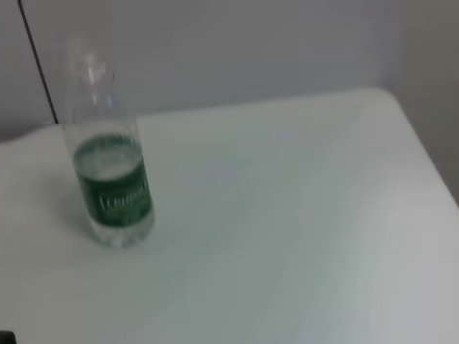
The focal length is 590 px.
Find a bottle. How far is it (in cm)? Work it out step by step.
Pixel: (102, 140)
Edge pixels: (71, 153), (137, 132)
Apparent size = sqrt((137 - 71)^2 + (153 - 132)^2) = 69 px
Actual size ≈ 5.6 cm
Depth = focal length * actual size / apparent size = 590 * 5.6 / 69 = 47.9 cm
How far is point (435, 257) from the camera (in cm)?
53.6
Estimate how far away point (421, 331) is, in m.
0.471
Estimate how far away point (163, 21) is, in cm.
65.7
